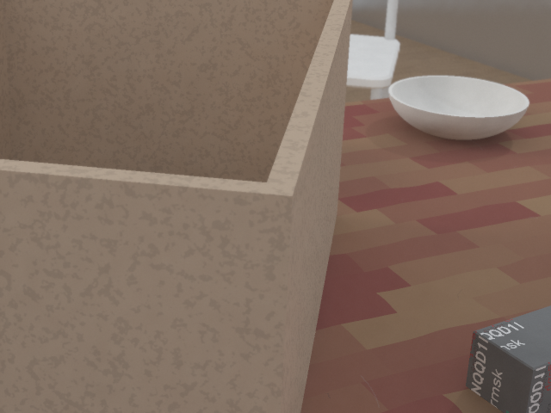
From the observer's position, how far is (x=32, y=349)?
402 mm

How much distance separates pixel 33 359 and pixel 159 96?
371mm

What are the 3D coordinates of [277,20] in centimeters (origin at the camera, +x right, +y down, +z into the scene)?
(0.2, -13.0, 71.4)

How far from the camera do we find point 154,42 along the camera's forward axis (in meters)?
0.732

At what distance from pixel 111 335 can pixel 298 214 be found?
86mm

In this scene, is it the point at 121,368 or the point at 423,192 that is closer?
the point at 121,368

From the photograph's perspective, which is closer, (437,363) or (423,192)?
(437,363)

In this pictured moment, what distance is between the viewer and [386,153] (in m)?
0.909

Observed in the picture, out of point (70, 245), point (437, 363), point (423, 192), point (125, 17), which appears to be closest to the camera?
point (70, 245)

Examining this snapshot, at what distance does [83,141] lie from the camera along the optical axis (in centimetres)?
76.9

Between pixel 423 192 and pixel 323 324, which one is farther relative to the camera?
pixel 423 192

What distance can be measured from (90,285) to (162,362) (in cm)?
4.1

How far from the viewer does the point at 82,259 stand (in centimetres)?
38.3

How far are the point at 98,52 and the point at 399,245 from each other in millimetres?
258

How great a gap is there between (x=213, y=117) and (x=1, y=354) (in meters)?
0.370

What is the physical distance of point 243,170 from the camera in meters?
0.761

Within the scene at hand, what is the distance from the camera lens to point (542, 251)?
73.5cm

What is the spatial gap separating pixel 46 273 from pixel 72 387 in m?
0.051

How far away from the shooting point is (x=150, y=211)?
0.372m

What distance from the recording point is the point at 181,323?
15.30 inches

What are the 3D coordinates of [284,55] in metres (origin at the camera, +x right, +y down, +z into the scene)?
(0.006, -0.107, 0.723)

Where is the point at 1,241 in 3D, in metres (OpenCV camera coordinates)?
(-0.103, 0.013, 0.385)

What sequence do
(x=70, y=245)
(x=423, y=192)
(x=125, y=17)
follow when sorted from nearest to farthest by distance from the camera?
1. (x=70, y=245)
2. (x=125, y=17)
3. (x=423, y=192)
